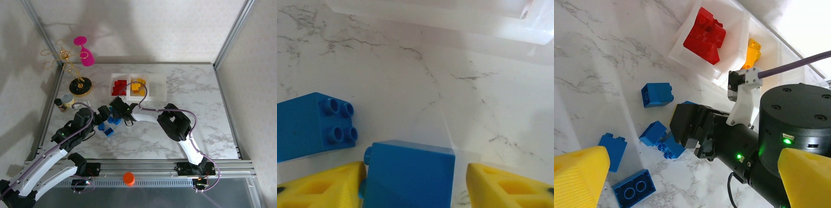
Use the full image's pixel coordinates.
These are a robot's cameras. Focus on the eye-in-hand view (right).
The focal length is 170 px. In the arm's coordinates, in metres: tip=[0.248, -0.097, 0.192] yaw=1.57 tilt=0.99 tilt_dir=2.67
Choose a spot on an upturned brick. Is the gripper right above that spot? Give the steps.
Upturned brick: at (634, 186)
Going straight down, the gripper lands at: (621, 157)
Error right in the image: about 0.016 m
Error up in the image: about -0.037 m
Image right, in the arm's axes = (cos(yaw), sin(yaw)) = (cos(1.57), sin(1.57)) = (0.001, 1.000)
Image up, in the arm's axes = (-sin(yaw), cos(yaw)) = (-1.000, 0.001)
Move = error right * image right + error up * image up = 0.016 * (0.001, 1.000) + (-0.037) * (-1.000, 0.001) = (0.037, 0.016) m
Goal = tip + move = (0.248, -0.097) + (0.037, 0.016) = (0.285, -0.081) m
Distance to move = sqrt(0.037^2 + 0.016^2) = 0.040 m
Lined up (within 0.02 m)? 0.040 >= 0.02, so no
